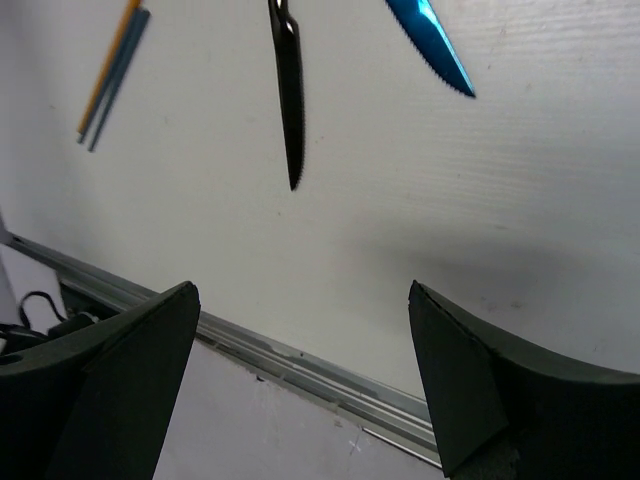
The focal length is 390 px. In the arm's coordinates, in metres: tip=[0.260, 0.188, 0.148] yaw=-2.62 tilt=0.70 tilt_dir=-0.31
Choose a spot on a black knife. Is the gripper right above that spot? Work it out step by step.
Black knife: pixel (283, 25)
Spot straight below the gripper: (417, 201)
Error right in the picture: about -0.104 m
Error up in the picture: about 0.110 m
Picture right, in the arm's axes = (cos(yaw), sin(yaw)) = (cos(-2.62), sin(-2.62)) = (-0.867, -0.498)
Picture up, in the arm's axes = (-sin(yaw), cos(yaw)) = (0.498, -0.867)
Move = error right * picture right + error up * picture up = -0.104 * (-0.867, -0.498) + 0.110 * (0.498, -0.867) = (0.145, -0.044) m
New position = tip + move = (0.260, 0.188) + (0.145, -0.044) = (0.405, 0.144) m
Length of the move = sqrt(0.145^2 + (-0.044)^2) = 0.152 m
Lined up (within 0.02 m)? 0.152 >= 0.02, so no
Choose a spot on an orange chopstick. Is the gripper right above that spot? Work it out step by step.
Orange chopstick: pixel (81, 125)
Spot straight below the gripper: (417, 201)
Error right in the picture: about -0.386 m
Error up in the picture: about 0.030 m
Picture right, in the arm's axes = (cos(yaw), sin(yaw)) = (cos(-2.62), sin(-2.62)) = (-0.867, -0.498)
Picture up, in the arm's axes = (-sin(yaw), cos(yaw)) = (0.498, -0.867)
Move = error right * picture right + error up * picture up = -0.386 * (-0.867, -0.498) + 0.030 * (0.498, -0.867) = (0.350, 0.166) m
New position = tip + move = (0.260, 0.188) + (0.350, 0.166) = (0.610, 0.354) m
Length of the move = sqrt(0.350^2 + 0.166^2) = 0.387 m
Lined up (within 0.02 m)? 0.387 >= 0.02, so no
